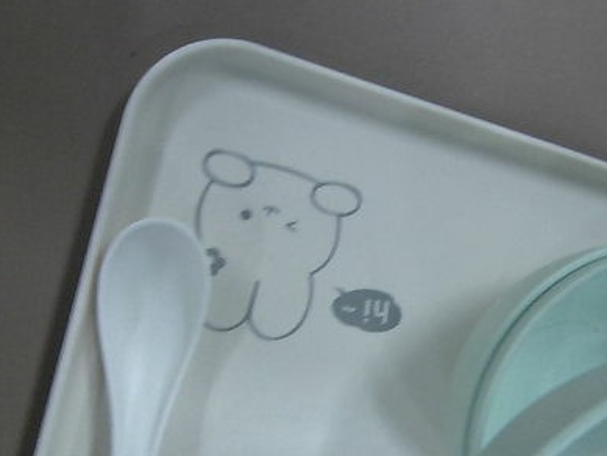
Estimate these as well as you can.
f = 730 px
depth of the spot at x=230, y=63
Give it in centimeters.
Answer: Its depth is about 26.0 centimeters.
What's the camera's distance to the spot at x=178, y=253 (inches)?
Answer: 9.7 inches or so.
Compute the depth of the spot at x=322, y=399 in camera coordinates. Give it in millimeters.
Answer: It's 279 millimeters away.
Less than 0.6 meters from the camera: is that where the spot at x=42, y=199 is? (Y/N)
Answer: Y
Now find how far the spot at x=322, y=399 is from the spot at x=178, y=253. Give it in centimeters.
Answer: They're about 8.3 centimeters apart.
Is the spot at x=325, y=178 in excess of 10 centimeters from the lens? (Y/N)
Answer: Y
